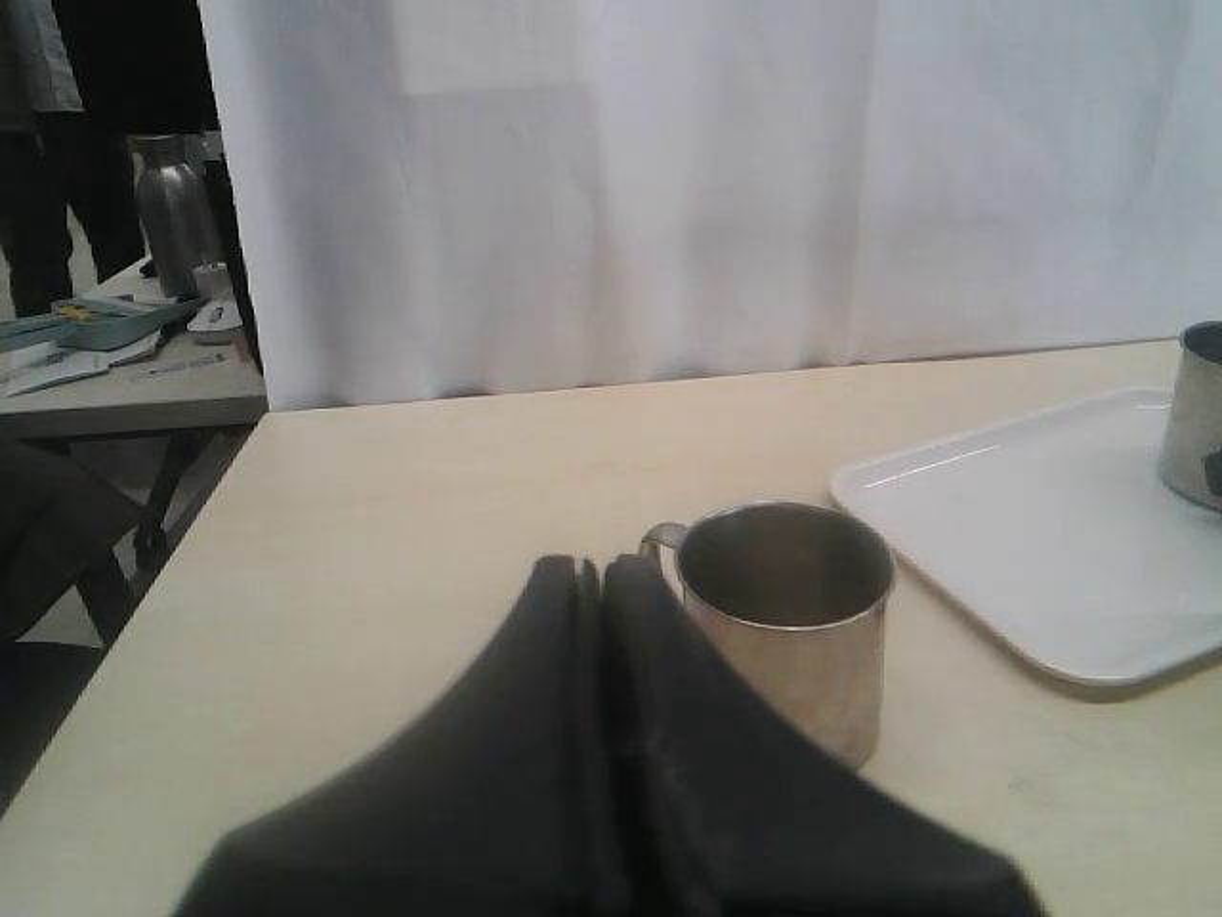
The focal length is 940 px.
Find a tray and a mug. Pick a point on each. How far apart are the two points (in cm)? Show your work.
Tray: pixel (1041, 516), depth ≈ 49.8 cm
Mug: pixel (1190, 463), depth ≈ 49.4 cm
Offset in the image plane ≈ 8.0 cm
Depth offset = 49.8 − 49.4 = 0.4 cm
Total distance = √(offset in the image plane² + depth offset²) = √(8.0² + 0.4²) = 8.0 cm
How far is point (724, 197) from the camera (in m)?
0.622
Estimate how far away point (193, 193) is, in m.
0.930
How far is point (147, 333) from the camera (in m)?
0.904
